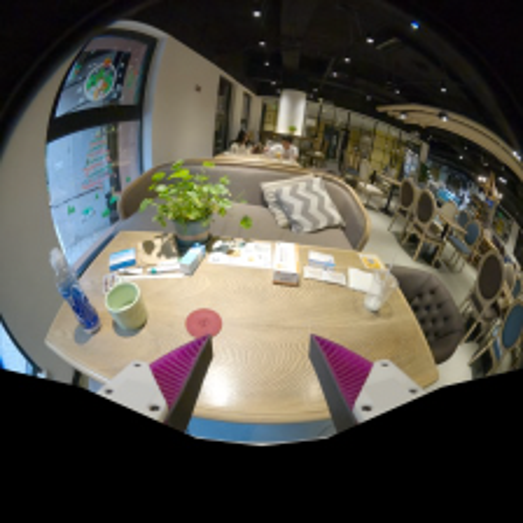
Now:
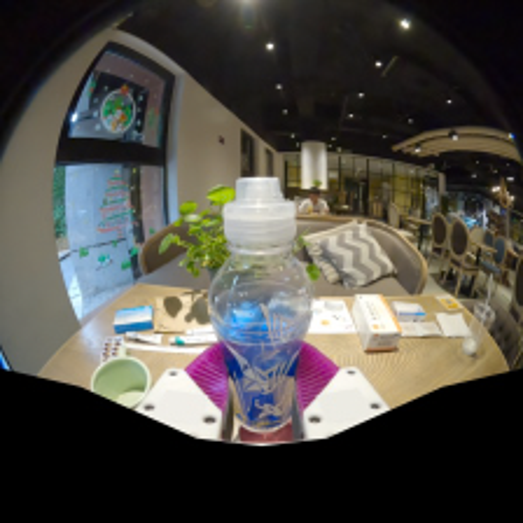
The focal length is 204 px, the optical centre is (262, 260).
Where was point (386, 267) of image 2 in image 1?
[333, 219]
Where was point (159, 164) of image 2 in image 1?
[136, 118]
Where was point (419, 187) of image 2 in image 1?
[400, 149]
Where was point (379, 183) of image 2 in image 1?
[358, 137]
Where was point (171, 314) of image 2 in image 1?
[147, 252]
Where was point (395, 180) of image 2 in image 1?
[376, 138]
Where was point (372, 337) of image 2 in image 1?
[275, 273]
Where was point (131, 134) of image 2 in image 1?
[111, 97]
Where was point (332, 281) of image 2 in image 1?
[282, 225]
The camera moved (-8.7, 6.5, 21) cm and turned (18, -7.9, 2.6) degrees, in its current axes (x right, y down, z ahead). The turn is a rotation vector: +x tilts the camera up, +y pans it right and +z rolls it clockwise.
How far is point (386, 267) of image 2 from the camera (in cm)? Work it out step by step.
In image 1: (333, 219)
Lens distortion: too large to triangulate
Estimated depth: about 111.6 cm
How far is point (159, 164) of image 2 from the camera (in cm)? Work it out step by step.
In image 1: (136, 118)
Lens distortion: too large to triangulate
Estimated depth: about 150.6 cm
